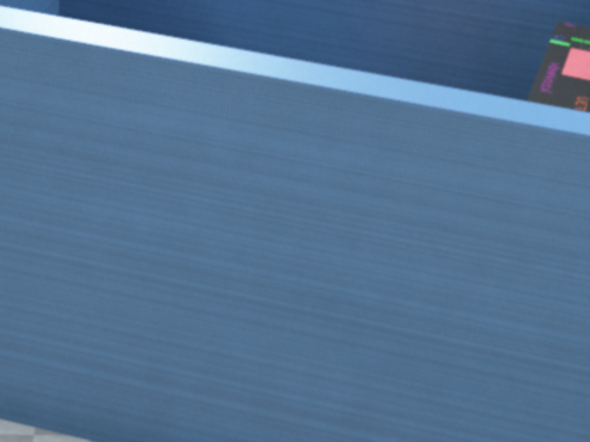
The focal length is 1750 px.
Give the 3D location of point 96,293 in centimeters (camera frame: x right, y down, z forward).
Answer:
(-7.1, 2.6, 62.5)

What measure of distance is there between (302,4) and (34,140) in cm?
25.4

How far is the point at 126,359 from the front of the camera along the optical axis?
0.637 m

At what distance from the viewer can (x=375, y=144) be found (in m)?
0.560

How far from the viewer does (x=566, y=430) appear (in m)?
0.597

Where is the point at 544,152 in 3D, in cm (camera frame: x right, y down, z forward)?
(7.7, -2.1, 54.4)

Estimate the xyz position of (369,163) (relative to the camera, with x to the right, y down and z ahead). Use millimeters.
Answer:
(24, -18, 564)

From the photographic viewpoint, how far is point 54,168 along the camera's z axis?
0.601 meters

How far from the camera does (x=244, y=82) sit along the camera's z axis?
0.561 metres

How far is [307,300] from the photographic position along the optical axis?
600 millimetres

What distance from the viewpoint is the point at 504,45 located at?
2.635 ft

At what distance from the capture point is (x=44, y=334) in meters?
0.642

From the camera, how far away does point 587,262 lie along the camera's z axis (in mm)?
560

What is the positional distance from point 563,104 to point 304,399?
169 millimetres
